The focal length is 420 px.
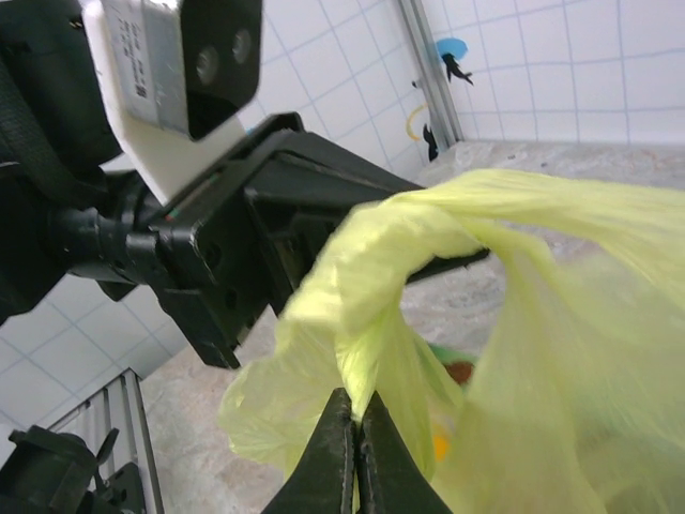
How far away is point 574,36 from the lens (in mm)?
570

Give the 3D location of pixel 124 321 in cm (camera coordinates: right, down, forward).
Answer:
(-34.2, 9.9, 64.1)

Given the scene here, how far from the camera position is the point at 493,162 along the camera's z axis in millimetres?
693

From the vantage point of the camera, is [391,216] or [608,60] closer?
[391,216]

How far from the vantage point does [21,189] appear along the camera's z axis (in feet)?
0.601

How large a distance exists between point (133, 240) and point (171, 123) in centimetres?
3.8

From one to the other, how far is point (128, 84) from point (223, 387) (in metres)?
0.478

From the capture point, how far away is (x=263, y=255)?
0.495 ft

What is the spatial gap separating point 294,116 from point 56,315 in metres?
0.578

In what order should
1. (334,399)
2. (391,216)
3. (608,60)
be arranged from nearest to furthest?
(334,399) → (391,216) → (608,60)

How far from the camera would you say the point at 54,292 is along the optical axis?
58.1 cm

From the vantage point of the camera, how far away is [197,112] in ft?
0.384

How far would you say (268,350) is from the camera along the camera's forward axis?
547 millimetres

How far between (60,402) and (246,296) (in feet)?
2.110

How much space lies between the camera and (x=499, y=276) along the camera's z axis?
0.471m

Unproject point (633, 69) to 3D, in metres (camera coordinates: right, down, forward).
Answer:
(0.373, -0.245, 0.538)

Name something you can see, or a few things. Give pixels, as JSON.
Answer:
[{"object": "bag", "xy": [369, 322]}]

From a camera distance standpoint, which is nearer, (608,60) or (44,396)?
(608,60)
